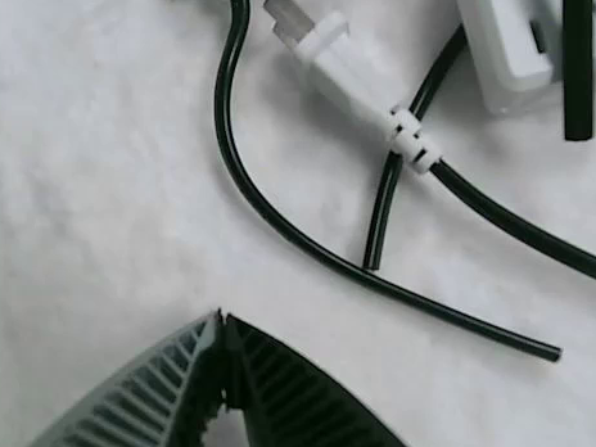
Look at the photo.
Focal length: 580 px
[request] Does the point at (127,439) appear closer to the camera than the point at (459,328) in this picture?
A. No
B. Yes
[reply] B
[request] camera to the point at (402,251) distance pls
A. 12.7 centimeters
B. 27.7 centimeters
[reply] A
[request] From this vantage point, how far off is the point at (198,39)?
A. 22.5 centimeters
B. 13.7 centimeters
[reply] B
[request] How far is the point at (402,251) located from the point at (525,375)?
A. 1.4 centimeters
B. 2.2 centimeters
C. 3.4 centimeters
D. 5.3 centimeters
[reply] C
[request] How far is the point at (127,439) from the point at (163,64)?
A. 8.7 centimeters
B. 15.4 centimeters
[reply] A
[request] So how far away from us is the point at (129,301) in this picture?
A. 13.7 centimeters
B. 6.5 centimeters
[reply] A
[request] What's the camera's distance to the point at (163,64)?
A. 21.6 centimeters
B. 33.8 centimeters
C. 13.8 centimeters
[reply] C
